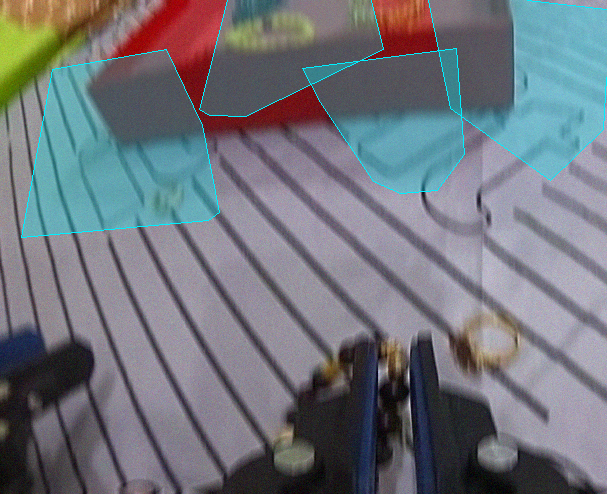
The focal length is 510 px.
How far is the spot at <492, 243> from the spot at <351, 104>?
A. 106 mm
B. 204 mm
A
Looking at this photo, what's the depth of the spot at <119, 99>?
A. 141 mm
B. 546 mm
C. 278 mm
C
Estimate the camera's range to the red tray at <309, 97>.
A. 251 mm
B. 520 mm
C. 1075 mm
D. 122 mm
A
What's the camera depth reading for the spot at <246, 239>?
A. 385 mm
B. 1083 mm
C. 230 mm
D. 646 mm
C
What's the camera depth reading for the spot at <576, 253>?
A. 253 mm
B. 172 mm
B
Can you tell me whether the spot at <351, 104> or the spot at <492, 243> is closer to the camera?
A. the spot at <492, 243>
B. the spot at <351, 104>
A
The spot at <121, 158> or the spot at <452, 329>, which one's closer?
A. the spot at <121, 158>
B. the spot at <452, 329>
B
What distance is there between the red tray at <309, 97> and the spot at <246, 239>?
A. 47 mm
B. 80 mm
B
